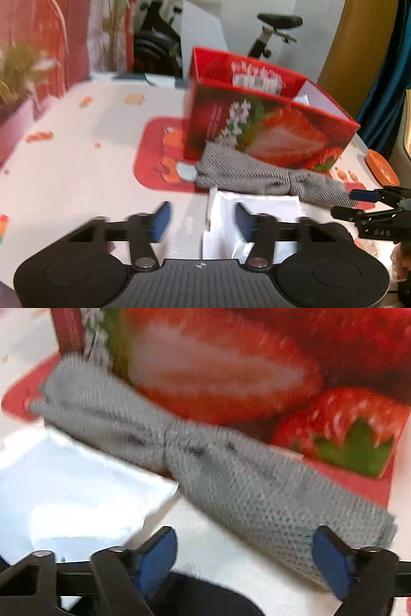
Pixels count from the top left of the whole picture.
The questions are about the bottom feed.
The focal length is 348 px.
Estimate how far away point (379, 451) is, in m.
0.229
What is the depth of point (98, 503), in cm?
22.2
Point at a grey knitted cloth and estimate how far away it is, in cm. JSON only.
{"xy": [238, 470], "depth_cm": 20.8}
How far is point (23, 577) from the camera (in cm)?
7.2
